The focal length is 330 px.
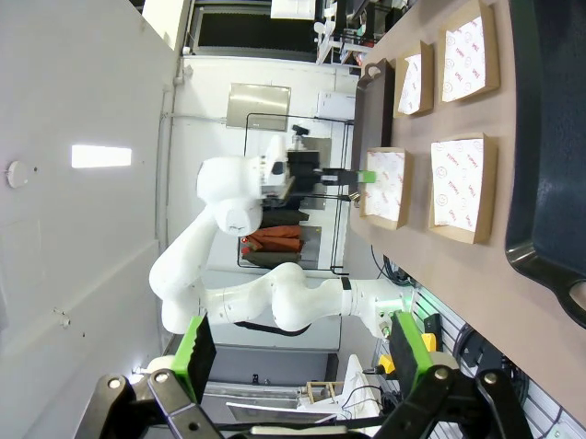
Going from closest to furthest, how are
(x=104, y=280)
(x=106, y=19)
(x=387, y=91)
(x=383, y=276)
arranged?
1. (x=387, y=91)
2. (x=383, y=276)
3. (x=106, y=19)
4. (x=104, y=280)

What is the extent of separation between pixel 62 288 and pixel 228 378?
313.4 centimetres

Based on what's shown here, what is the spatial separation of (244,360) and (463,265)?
4574 millimetres

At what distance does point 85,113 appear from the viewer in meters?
2.201

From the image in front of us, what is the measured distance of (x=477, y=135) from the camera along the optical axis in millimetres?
393

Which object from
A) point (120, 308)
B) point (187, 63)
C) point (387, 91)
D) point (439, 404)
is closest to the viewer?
point (439, 404)

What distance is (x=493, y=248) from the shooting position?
379 mm

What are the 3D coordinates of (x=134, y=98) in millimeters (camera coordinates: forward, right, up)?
(3062, -1657, 1268)

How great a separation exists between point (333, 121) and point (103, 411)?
181.94 inches

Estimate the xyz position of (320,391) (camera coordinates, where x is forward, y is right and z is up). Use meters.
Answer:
(3.139, 0.281, -1.785)

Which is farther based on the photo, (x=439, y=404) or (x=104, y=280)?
(x=104, y=280)

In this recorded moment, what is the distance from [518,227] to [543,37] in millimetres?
223

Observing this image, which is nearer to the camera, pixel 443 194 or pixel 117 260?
pixel 443 194

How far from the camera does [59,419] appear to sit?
5.770 feet

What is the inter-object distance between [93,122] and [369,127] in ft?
7.920

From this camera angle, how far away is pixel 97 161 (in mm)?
2502

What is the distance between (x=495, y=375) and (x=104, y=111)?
3147mm

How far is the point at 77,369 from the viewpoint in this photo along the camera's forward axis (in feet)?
7.092

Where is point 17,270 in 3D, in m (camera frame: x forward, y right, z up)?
(1.536, -1.693, -0.299)

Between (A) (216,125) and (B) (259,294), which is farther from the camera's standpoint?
(A) (216,125)

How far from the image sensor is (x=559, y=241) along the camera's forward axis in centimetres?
25.7

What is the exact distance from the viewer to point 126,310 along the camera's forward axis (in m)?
3.212

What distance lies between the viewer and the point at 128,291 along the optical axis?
10.724 ft
